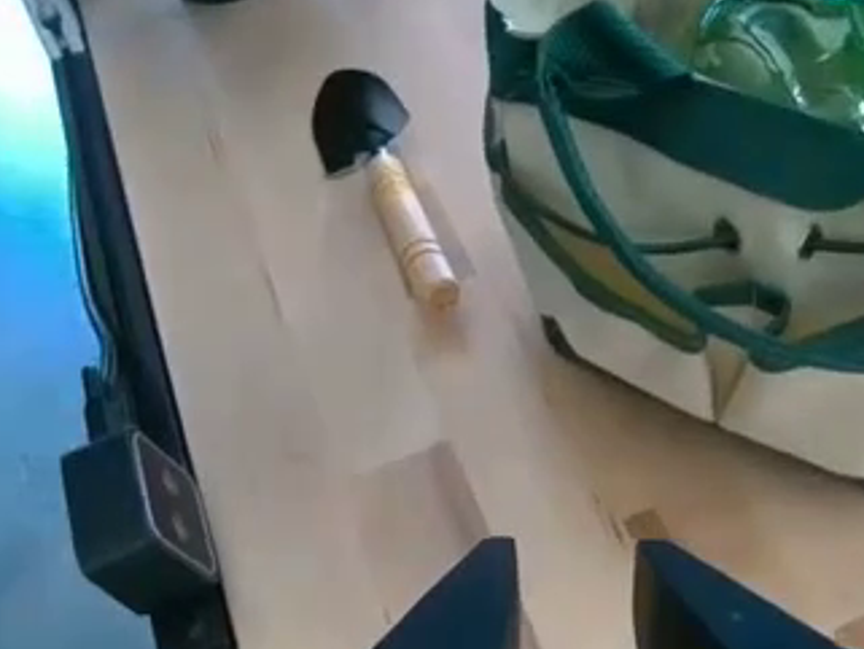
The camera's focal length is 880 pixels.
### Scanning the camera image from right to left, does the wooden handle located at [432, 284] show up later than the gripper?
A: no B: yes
B

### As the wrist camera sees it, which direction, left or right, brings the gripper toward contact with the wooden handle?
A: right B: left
B

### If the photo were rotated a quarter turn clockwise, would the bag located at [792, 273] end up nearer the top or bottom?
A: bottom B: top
A

